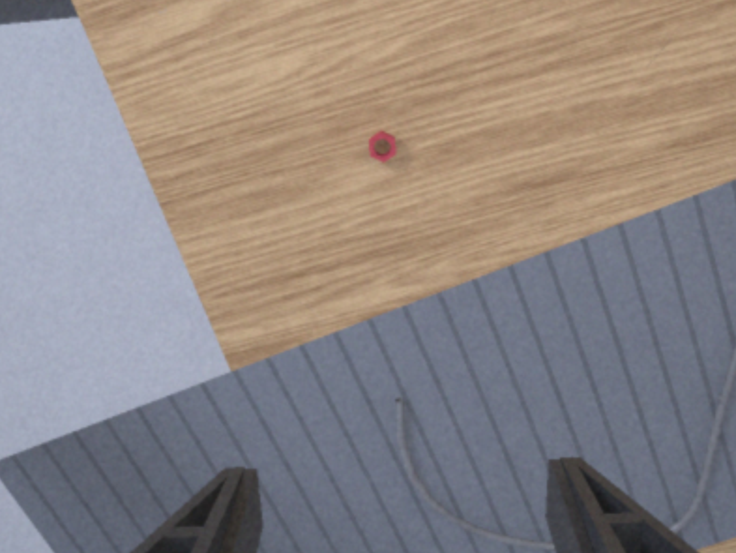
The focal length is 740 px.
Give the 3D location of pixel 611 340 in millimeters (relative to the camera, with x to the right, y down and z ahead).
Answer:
(134, 35, 402)

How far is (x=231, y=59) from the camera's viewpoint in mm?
355

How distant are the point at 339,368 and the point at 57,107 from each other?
3.511 ft

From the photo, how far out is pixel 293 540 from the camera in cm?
45.5

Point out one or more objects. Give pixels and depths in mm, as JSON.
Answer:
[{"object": "nut", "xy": [382, 156], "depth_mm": 362}]

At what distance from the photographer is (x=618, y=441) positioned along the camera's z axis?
426 mm

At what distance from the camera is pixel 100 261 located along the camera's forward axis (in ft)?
4.563

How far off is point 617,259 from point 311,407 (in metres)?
0.186

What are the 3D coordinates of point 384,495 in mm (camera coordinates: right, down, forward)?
(11, 130, 442)

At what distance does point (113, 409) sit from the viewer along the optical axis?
4.932 ft

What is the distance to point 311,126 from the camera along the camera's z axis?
365 mm

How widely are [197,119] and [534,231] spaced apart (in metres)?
0.177

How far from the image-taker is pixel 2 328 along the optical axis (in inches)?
56.86

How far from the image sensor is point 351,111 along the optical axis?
36.2 centimetres
